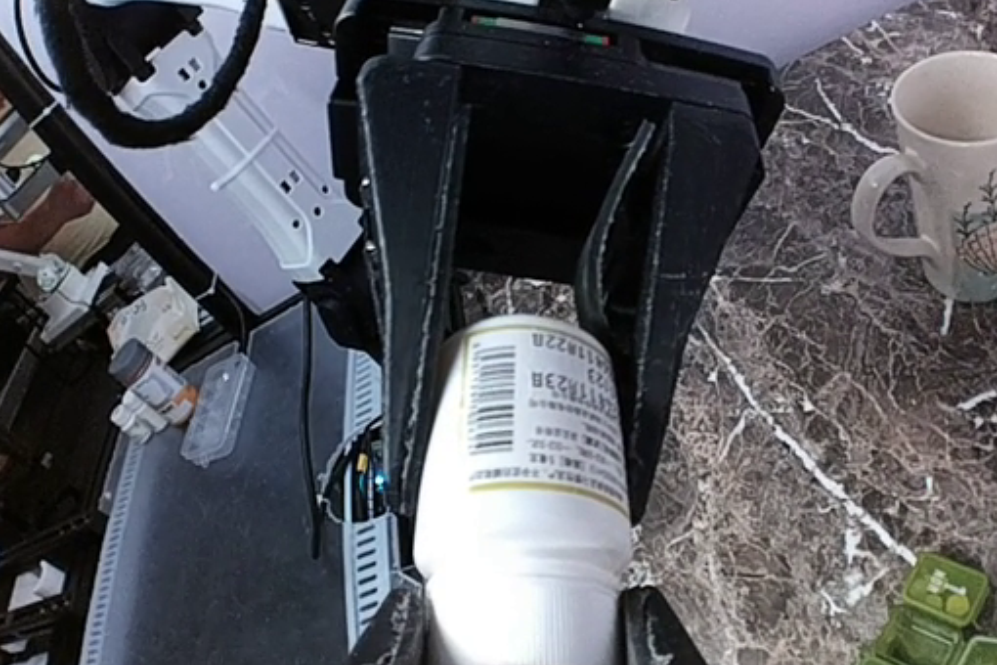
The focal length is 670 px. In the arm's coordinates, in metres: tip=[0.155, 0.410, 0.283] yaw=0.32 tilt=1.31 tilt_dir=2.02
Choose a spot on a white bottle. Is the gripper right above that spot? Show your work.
White bottle: at (520, 472)
Where the gripper would land: (523, 617)
Offset right in the picture ~ 0.008 m
Offset up in the picture ~ 0.015 m
Picture right, in the arm's axes = (cos(yaw), sin(yaw)) = (cos(0.32), sin(0.32)) = (0.949, 0.315)
Picture up, in the arm's axes = (-sin(yaw), cos(yaw)) = (-0.315, 0.949)
Move = offset right * picture right + offset up * picture up = 0.008 * (0.949, 0.315) + 0.015 * (-0.315, 0.949) = (0.003, 0.017) m
New position = tip + move = (0.155, 0.410) + (0.003, 0.017) = (0.158, 0.427) m
Distance to move = sqrt(0.003**2 + 0.017**2) = 0.017 m
Lined up (within 0.02 m)? 0.017 < 0.02, so yes
